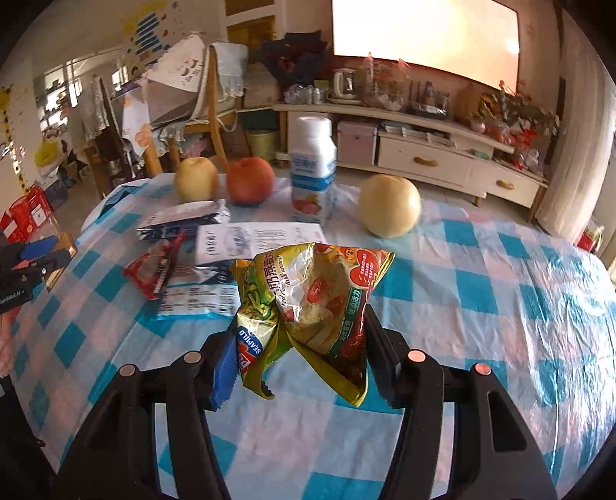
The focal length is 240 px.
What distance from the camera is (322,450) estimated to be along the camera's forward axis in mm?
123

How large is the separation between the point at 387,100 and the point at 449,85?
18.67 inches

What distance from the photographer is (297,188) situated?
0.937ft

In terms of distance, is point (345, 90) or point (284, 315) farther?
point (345, 90)

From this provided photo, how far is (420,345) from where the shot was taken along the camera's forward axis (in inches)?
7.07

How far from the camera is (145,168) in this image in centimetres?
123.6

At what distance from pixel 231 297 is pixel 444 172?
4.364 feet

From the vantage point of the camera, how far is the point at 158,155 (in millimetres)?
1287

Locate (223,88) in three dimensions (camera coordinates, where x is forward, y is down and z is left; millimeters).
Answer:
(1054, -933, 466)

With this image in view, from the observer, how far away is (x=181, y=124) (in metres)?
1.178

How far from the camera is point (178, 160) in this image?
141.5 centimetres

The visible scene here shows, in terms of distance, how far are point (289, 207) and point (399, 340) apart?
287 millimetres

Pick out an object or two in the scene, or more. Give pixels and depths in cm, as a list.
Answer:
- crumpled yellow-green snack bag [308,308]: 10.1 cm
- pale blue packet [196,300]: 20.2 cm

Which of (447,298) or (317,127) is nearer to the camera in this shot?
(447,298)

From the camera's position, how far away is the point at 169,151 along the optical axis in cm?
135.3

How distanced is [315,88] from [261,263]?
1.354m

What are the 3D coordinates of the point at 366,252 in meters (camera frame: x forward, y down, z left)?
(0.106, 0.000, -0.028)

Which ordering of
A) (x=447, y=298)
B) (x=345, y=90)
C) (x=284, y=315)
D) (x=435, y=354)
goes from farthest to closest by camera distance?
(x=345, y=90) → (x=447, y=298) → (x=435, y=354) → (x=284, y=315)
